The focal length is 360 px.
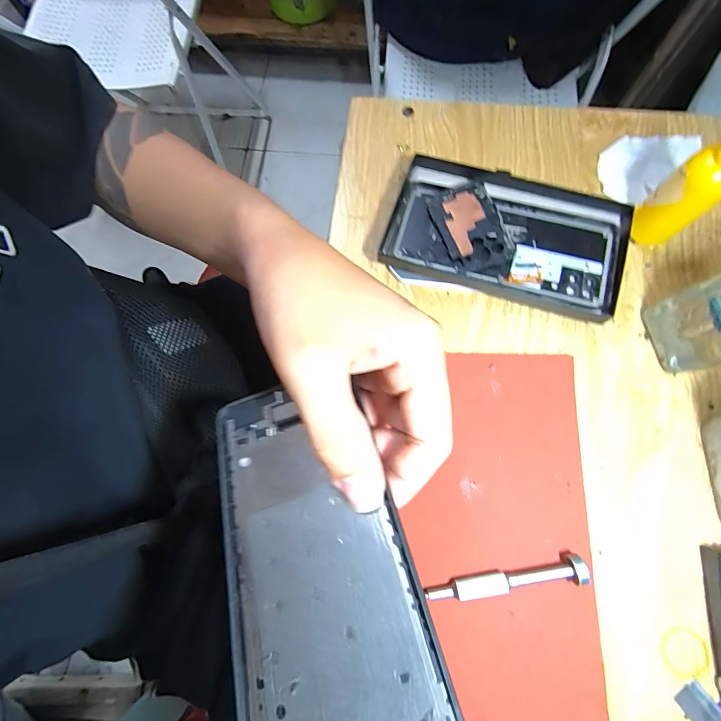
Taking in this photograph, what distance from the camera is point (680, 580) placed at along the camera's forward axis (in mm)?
238

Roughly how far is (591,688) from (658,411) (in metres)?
0.18

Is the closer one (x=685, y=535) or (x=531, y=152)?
(x=685, y=535)

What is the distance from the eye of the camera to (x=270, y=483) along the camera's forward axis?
0.16 metres

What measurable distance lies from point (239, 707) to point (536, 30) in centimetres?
91.0

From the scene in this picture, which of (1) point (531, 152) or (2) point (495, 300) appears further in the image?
(1) point (531, 152)

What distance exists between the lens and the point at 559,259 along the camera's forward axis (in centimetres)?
27.4

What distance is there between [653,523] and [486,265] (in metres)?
0.21

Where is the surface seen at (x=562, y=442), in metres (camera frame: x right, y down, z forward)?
(0.140, 0.057, 0.251)

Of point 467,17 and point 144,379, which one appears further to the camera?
point 467,17

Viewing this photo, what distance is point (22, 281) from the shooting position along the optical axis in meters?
0.23

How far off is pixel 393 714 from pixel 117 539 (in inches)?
8.15

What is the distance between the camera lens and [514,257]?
0.27 metres

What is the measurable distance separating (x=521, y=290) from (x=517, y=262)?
0.02 meters

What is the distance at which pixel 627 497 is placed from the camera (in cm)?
25.3

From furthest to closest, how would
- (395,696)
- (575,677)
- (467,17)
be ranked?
(467,17) > (575,677) > (395,696)

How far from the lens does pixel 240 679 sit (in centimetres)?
12.9

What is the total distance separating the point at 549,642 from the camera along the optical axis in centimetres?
22.4

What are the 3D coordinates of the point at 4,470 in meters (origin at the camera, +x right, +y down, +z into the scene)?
(-0.228, 0.070, 0.233)

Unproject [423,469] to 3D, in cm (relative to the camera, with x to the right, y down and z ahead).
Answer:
(2.7, 4.6, 15.4)

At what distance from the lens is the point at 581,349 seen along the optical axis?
27.2cm

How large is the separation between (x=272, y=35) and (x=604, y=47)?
1048mm

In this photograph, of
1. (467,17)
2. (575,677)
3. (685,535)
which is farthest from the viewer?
(467,17)
